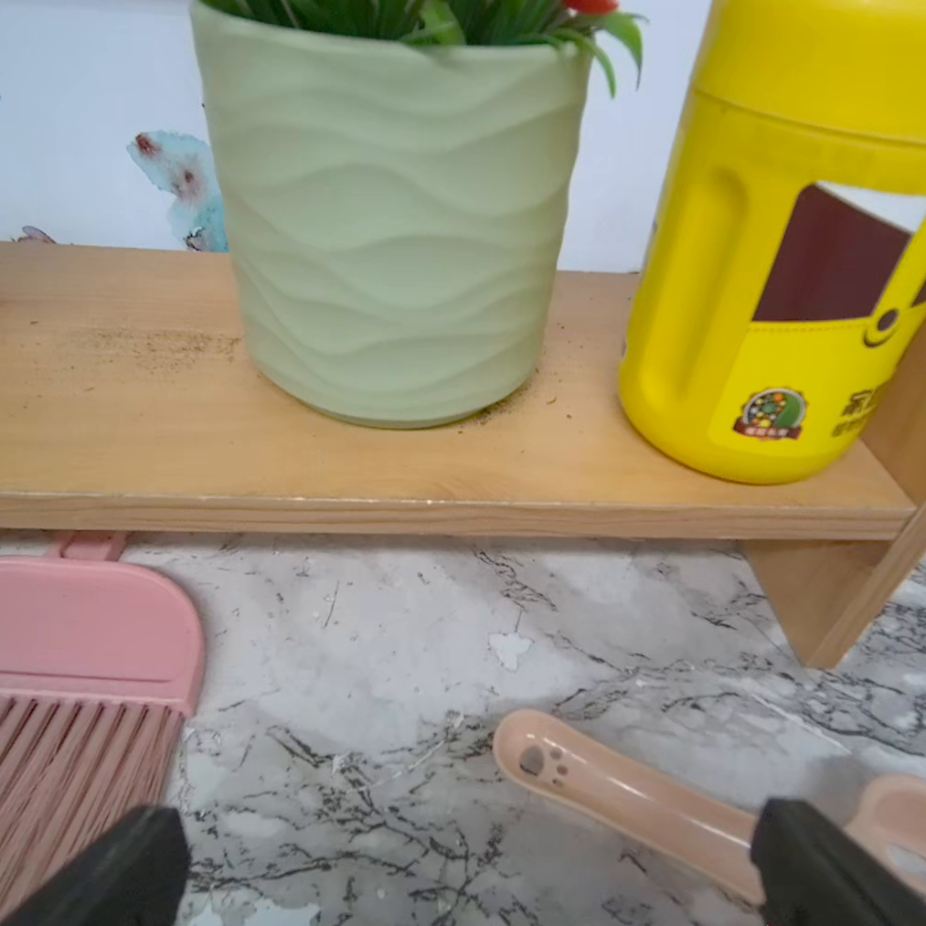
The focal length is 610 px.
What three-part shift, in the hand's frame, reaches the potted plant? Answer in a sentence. The fingertips need to go 1.3 cm left, 10.5 cm up and 8.8 cm forward.
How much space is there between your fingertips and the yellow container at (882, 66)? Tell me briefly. Close to 15.4 cm.
